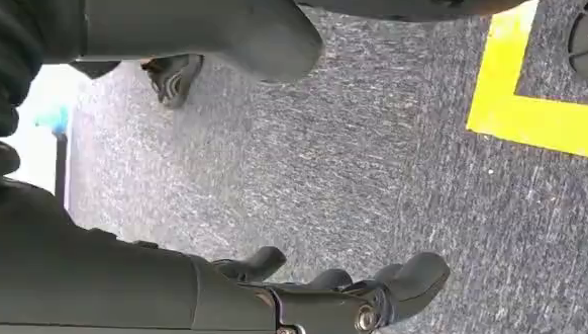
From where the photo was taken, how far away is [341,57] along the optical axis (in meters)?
0.812

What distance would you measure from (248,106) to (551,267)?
0.720 m

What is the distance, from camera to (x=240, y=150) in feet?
3.494

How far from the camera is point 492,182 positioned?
592 millimetres

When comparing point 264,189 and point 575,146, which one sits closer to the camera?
point 575,146

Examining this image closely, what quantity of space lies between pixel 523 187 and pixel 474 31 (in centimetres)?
23.0

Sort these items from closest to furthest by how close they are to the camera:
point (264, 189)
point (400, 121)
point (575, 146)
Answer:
point (575, 146), point (400, 121), point (264, 189)

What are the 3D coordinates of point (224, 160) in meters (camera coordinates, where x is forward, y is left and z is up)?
(1.125, 0.172, 0.015)

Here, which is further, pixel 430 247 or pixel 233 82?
pixel 233 82

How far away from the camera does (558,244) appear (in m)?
0.527

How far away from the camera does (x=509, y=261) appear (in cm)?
57.5

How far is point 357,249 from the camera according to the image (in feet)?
2.588

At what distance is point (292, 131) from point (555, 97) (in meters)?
0.511

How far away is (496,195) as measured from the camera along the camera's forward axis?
58.8 cm

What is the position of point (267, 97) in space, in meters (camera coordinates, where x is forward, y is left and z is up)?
(0.985, 0.057, 0.151)

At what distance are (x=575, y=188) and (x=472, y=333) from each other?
259 mm

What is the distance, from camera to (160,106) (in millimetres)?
1400

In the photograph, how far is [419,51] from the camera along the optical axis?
0.682 metres

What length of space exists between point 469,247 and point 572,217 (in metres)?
0.149

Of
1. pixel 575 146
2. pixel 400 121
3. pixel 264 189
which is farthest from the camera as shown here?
pixel 264 189

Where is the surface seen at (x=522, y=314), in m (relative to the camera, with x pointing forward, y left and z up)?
(0.562, -0.313, -0.201)

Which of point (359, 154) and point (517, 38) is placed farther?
point (359, 154)

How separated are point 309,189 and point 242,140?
0.840 feet
